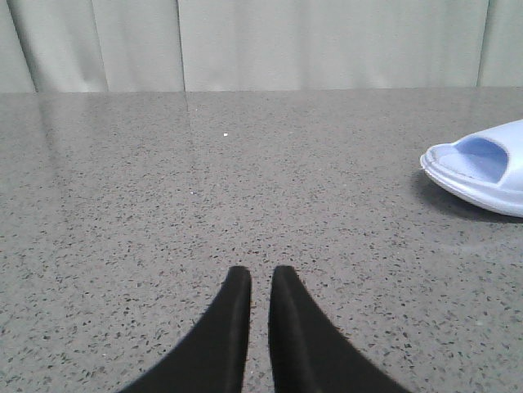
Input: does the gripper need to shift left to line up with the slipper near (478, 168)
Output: no
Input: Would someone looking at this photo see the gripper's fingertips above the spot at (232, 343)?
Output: yes
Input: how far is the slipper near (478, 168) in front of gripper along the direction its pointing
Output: 19.2 cm
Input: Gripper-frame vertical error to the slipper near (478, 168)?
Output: down: 2.8 cm
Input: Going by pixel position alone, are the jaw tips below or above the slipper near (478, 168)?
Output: below
